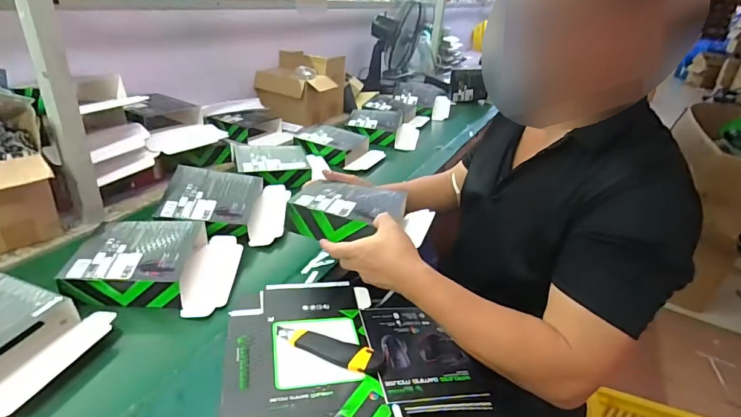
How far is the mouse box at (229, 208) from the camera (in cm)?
91.0
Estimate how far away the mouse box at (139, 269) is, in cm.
73.3
